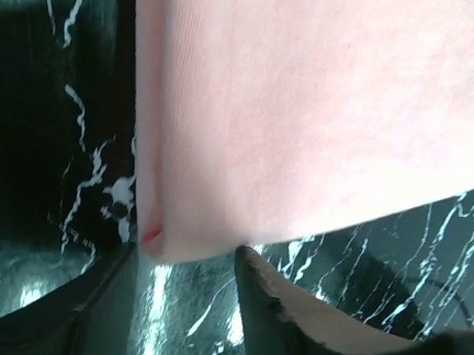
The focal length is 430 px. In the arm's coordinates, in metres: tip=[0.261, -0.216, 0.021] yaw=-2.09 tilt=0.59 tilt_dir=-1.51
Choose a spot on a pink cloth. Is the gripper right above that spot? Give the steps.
Pink cloth: at (333, 83)
Spot straight below the gripper: (168, 240)
Gap right in the image ≈ 0.045 m
Gap up in the image ≈ 0.059 m
Image right, in the arm's axes = (cos(yaw), sin(yaw)) = (cos(-2.09), sin(-2.09)) = (-0.496, -0.868)
Image up, in the arm's axes = (-sin(yaw), cos(yaw)) = (0.868, -0.496)
Move = gap right × image right + gap up × image up = 0.045 × (-0.496, -0.868) + 0.059 × (0.868, -0.496) = (0.029, -0.068) m
Target = tip + move = (0.261, -0.216) + (0.029, -0.068) = (0.290, -0.284) m
Length of the move = √(0.029² + (-0.068)²) = 0.074 m
Lined up (within 0.02 m)? 0.074 ≥ 0.02, so no
